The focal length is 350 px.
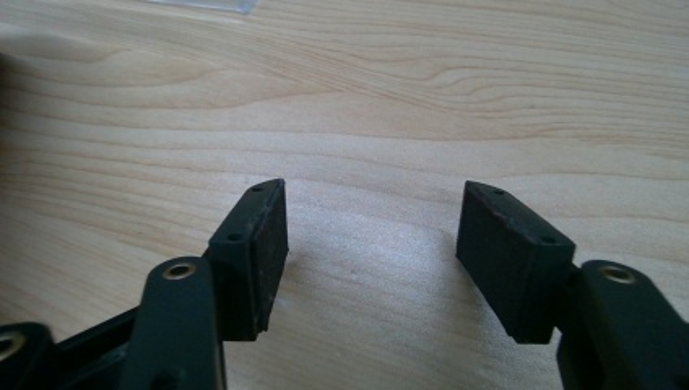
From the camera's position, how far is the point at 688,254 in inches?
4.35

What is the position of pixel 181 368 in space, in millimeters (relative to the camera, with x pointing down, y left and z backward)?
(23, 21, -46)

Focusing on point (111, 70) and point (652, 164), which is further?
point (111, 70)

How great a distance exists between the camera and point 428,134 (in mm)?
137

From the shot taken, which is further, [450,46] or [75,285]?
[450,46]

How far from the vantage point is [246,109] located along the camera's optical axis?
0.148m

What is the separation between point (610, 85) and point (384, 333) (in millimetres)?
137

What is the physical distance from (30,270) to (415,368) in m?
0.130

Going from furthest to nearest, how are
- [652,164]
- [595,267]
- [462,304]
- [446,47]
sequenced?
[446,47] > [652,164] > [462,304] > [595,267]

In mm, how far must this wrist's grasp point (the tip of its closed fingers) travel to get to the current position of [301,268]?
28

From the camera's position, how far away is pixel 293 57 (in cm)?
16.2

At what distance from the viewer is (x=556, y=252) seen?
0.067 meters

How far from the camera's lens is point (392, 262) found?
0.114m

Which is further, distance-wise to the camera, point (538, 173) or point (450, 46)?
point (450, 46)

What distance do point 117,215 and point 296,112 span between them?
77 millimetres

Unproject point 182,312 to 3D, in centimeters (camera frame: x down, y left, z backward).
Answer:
(1.9, 2.5, -5.5)

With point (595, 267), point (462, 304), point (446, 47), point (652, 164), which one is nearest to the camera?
point (595, 267)

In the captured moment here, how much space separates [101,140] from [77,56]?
6.1cm

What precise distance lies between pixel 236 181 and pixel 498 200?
3.55 inches

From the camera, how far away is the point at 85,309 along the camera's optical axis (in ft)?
0.365

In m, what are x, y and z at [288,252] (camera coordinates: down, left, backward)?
(0.019, 0.018, -0.117)

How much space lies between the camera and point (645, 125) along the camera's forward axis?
13.5 centimetres

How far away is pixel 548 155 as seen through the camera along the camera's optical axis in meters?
0.130

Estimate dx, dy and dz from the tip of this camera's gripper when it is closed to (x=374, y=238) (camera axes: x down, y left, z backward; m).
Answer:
(0.008, -0.001, -0.006)

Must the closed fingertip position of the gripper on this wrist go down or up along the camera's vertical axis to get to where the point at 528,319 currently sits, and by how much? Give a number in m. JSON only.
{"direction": "down", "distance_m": 0.019}

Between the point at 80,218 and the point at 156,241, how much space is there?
32 mm

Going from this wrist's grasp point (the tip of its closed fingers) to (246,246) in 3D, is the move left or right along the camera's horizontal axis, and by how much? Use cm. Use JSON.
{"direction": "left", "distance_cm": 2.8}
